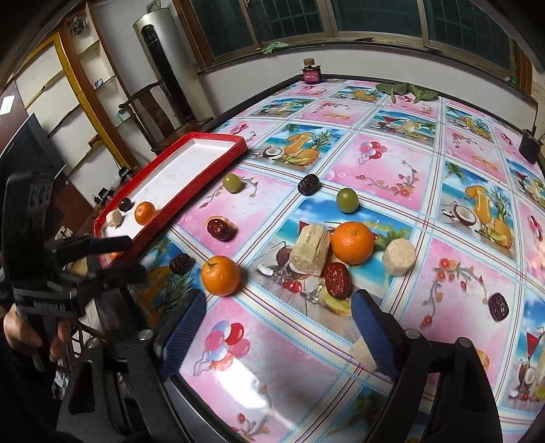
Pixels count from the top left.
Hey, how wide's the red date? 0.021 metres
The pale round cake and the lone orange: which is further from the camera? The lone orange
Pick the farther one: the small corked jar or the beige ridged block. The small corked jar
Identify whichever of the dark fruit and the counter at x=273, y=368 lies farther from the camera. The dark fruit
